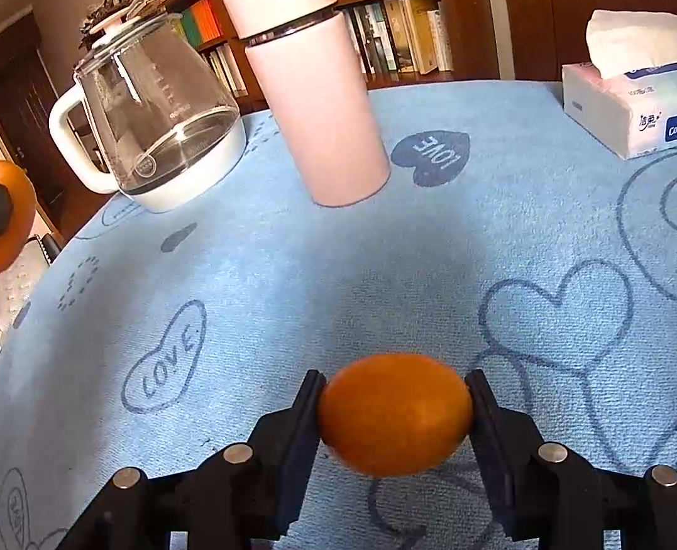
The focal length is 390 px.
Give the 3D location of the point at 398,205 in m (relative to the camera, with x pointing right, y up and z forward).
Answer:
(0.038, 0.044, 0.243)

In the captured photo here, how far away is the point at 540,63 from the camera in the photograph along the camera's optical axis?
0.819 m

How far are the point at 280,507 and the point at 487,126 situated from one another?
0.300m

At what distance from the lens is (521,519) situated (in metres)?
0.057

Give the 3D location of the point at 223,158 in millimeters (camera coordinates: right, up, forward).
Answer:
(-115, 114, 357)

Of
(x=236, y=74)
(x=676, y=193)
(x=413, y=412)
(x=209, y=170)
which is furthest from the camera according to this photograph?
(x=236, y=74)

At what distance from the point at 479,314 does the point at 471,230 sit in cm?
5.9

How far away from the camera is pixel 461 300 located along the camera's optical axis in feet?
0.581

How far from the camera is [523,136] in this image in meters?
0.255

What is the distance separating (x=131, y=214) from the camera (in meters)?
0.379

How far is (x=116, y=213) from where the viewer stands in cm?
39.7

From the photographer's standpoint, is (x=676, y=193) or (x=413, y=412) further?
(x=676, y=193)

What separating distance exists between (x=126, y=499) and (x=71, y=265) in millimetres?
382

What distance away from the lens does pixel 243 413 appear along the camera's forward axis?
177 millimetres

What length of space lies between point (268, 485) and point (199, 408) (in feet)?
0.432

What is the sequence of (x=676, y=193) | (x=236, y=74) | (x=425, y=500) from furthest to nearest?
(x=236, y=74), (x=676, y=193), (x=425, y=500)

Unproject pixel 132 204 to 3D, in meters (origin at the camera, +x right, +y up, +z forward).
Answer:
(-0.240, 0.081, 0.398)

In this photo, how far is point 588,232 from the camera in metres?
0.175

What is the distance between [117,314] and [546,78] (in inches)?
42.49

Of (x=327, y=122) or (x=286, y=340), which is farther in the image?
(x=327, y=122)

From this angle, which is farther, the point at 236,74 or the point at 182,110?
the point at 236,74

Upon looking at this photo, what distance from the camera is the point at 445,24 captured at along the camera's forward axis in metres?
0.725

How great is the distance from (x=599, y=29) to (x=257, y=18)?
0.222 meters
